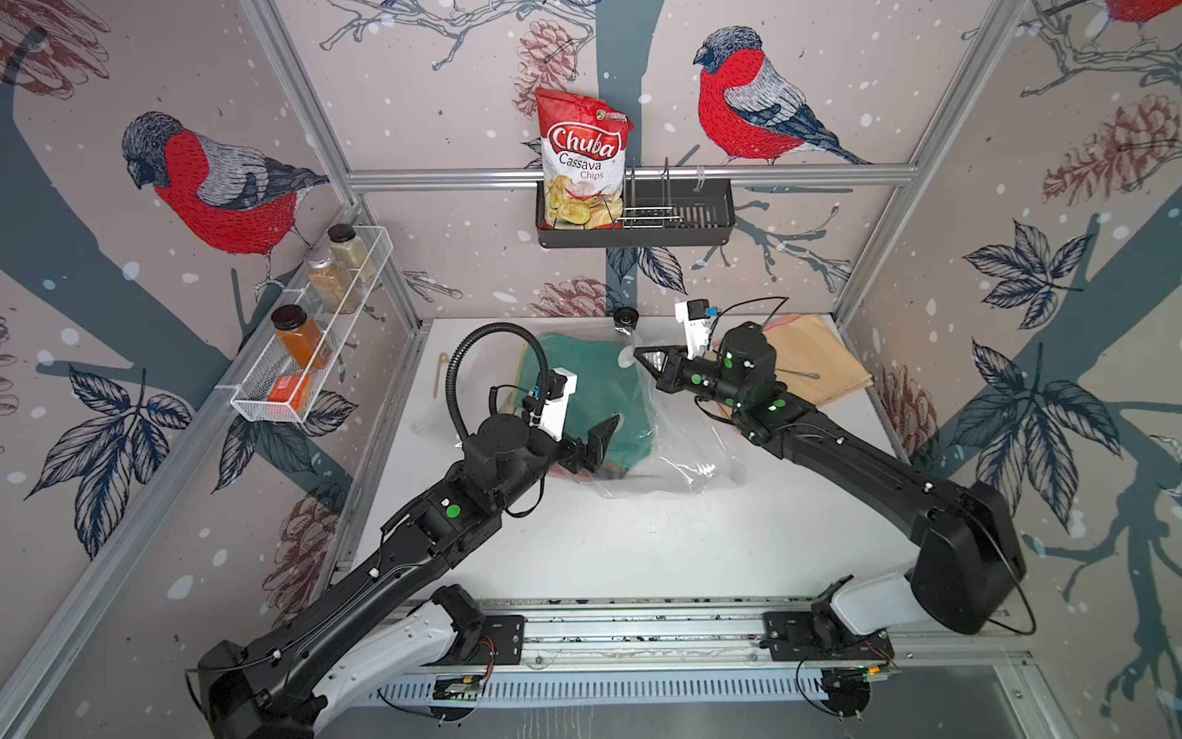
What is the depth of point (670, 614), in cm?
77.9
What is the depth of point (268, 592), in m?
0.740
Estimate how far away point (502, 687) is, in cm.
71.1
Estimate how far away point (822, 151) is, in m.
0.952
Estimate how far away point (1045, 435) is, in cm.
70.1
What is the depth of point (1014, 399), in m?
0.749
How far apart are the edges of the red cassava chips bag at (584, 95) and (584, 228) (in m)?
0.233
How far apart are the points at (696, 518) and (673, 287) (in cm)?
61.9
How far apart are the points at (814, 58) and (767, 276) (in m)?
0.514
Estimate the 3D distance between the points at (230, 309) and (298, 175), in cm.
30.6
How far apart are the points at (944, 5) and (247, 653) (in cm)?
129.3
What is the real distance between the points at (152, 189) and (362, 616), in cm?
59.8
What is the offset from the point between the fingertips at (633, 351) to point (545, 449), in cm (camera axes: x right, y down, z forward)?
-12.7, 13.0, -16.8
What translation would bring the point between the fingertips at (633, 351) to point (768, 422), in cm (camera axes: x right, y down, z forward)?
16.7, 9.5, -16.9
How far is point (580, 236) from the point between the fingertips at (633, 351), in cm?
30.5
